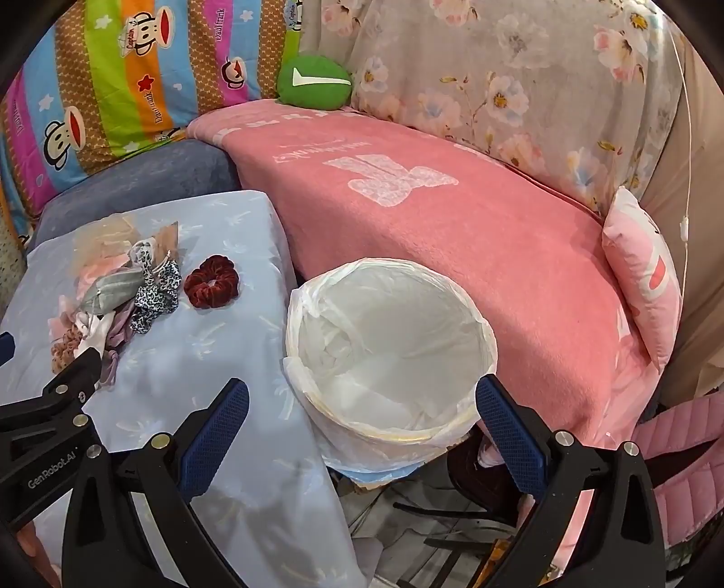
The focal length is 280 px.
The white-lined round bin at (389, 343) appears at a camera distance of 0.48 m.
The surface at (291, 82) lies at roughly 0.94 m from the camera.
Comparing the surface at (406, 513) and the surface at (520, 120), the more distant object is the surface at (406, 513).
